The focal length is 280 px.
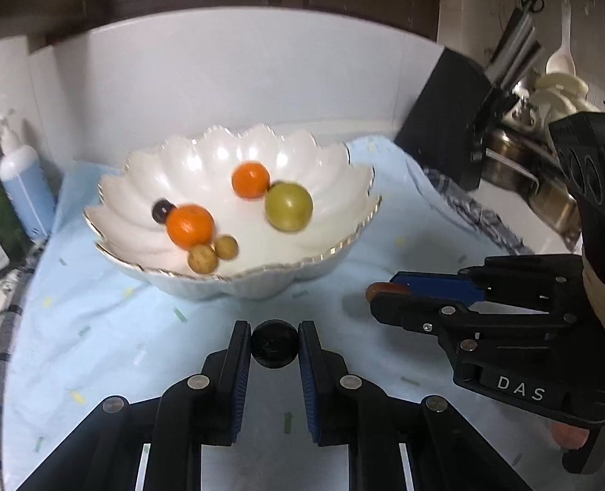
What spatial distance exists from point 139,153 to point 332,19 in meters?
0.345

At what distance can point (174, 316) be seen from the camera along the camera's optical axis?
0.210 meters

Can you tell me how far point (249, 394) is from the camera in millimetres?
171

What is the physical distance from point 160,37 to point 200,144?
6.50 inches

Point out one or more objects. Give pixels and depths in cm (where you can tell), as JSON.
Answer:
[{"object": "green round fruit", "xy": [289, 207], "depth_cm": 26.7}, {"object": "blue pump bottle", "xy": [26, 188]}, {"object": "black knife block", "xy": [453, 119], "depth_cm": 37.2}, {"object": "dark berry", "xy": [161, 211], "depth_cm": 28.0}, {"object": "small black round fruit", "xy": [275, 342], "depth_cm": 11.5}, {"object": "white scalloped bowl", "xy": [326, 262], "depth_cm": 19.9}]

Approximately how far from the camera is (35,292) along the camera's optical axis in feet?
0.640

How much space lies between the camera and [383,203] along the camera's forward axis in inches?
14.34

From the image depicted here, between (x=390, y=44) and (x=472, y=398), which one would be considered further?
(x=390, y=44)

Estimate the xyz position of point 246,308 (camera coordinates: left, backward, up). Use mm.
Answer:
(46, -225, -52)

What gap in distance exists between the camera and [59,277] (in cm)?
21.9

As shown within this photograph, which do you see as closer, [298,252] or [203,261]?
[203,261]

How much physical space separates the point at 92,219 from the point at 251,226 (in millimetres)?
162

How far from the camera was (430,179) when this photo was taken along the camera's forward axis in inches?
17.16

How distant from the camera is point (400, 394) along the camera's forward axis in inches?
6.94

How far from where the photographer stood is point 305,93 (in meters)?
0.403

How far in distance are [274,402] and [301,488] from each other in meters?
0.064

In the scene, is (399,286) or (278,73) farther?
(278,73)

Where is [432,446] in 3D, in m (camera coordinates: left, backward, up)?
(-0.033, -0.050, -0.047)
